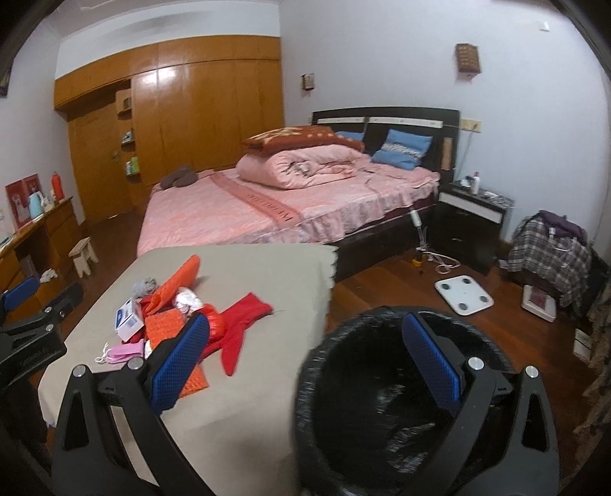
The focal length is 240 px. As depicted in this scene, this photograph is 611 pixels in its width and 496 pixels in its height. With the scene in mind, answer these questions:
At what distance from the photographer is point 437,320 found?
330 mm

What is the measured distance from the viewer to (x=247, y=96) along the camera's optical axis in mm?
2813

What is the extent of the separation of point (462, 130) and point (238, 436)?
1970 mm

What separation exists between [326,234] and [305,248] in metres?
0.518

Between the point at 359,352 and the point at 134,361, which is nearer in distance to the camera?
the point at 134,361

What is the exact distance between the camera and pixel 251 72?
265.0 cm

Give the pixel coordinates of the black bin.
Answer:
[382, 412]

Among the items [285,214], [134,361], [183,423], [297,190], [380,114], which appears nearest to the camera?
[134,361]

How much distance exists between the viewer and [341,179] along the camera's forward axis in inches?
55.67

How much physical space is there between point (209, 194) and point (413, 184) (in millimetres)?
1302

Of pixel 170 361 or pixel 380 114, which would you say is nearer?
pixel 170 361

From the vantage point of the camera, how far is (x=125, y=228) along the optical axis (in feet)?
7.755

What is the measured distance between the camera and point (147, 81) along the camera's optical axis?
76.16 inches

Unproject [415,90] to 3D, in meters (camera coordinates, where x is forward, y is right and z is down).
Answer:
(1.450, 0.906, -1.328)

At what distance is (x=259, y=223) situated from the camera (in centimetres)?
92.9

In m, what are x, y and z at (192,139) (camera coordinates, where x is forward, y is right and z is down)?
(2.693, -1.566, -1.532)

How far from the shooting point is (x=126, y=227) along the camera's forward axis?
93.89 inches

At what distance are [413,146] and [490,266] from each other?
1.027m
